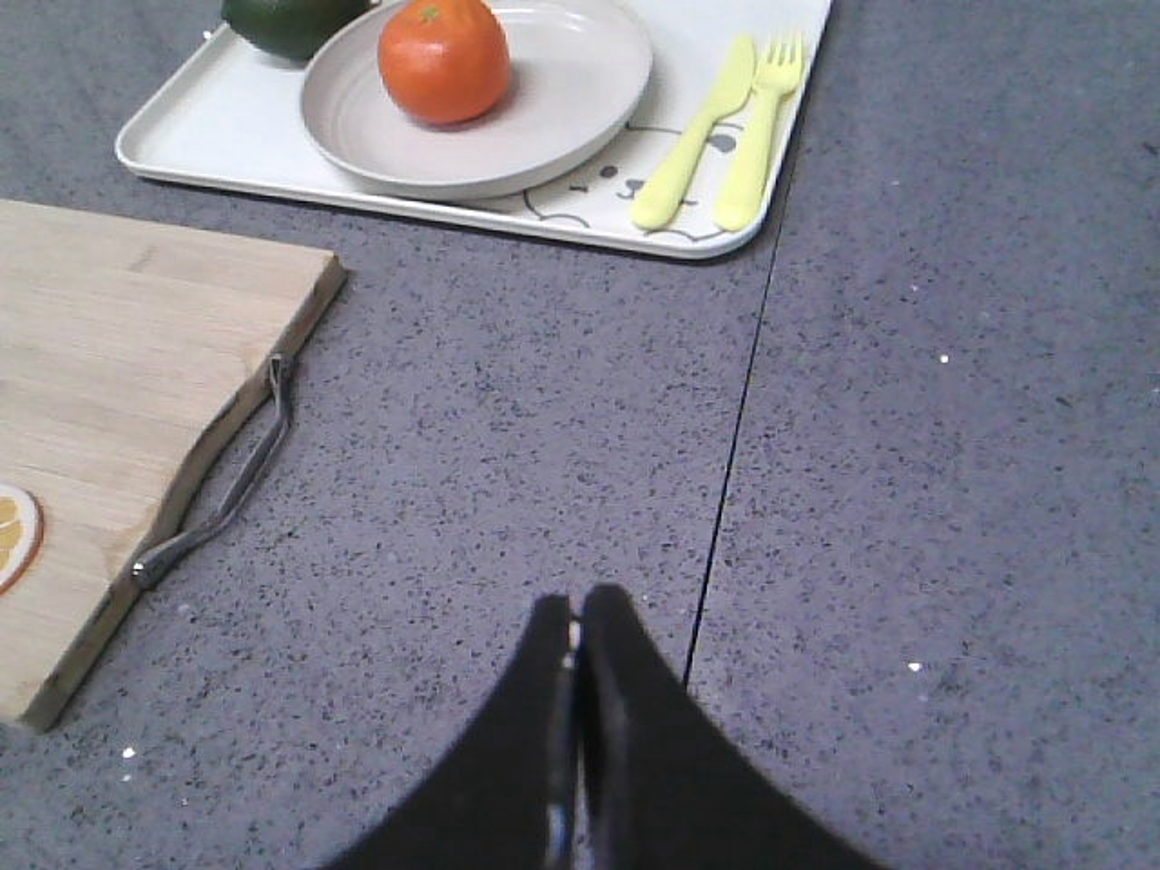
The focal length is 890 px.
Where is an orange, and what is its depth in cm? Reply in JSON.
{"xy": [444, 64], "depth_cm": 47.0}
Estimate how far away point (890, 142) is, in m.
0.475
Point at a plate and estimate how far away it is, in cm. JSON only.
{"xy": [582, 53], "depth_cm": 54.9}
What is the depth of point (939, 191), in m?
0.447
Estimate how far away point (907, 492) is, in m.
0.345
